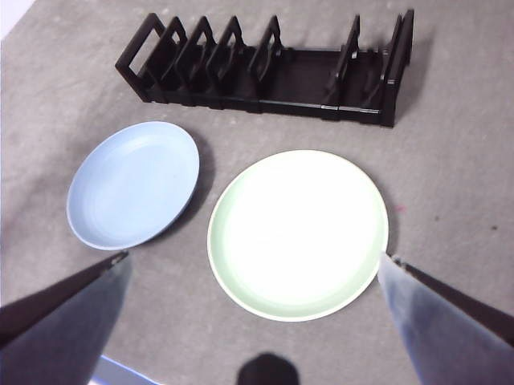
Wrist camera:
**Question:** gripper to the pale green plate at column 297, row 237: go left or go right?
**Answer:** right

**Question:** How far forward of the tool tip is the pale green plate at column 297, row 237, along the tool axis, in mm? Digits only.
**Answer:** 255

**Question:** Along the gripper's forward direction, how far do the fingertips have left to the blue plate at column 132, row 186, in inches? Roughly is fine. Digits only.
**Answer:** 15

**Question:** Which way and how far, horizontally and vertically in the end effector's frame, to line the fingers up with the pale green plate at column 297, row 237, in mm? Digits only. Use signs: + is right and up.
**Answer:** [40, -128]

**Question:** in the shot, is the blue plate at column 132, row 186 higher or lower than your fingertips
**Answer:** higher

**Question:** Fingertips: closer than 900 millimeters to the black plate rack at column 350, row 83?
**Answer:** yes

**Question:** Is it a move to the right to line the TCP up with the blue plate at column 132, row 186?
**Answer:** no

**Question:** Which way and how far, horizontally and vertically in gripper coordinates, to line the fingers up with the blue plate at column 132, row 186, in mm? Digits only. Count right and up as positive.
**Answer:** [-186, -110]

